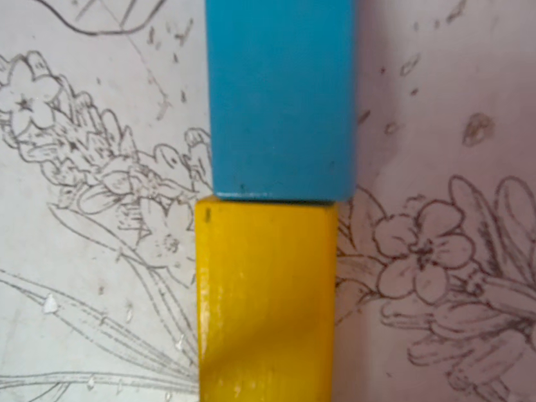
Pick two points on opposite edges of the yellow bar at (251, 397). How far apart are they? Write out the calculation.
True size ~ 2.9 cm
Edges: (200, 396), (329, 400)
Apparent size = sqrt((329 - 200)**2 + (400 - 396)**2) = 129 px
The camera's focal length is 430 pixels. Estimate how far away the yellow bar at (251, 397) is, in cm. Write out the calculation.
Distance from the camera = focal length * true size / apparent size = 430 * 2.9 / 129 = 9.7 cm
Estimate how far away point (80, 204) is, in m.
0.120
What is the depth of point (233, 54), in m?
0.086
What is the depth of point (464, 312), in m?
0.097
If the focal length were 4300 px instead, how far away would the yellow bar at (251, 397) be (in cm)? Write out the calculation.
Distance from the camera = focal length * true size / apparent size = 4300 * 2.9 / 129 = 96.7 cm
